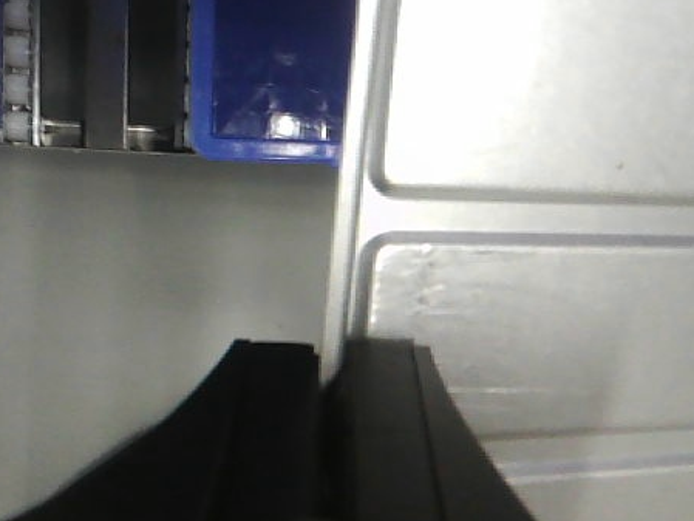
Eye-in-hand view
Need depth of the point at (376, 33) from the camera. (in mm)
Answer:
roughly 125 millimetres
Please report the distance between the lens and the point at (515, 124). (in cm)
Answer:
roughly 12.8 centimetres
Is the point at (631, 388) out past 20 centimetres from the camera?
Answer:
nope
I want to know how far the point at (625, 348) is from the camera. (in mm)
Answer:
roughly 153 millimetres
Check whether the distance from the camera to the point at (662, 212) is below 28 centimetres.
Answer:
yep
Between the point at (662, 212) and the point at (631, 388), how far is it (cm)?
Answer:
roughly 3.6 centimetres
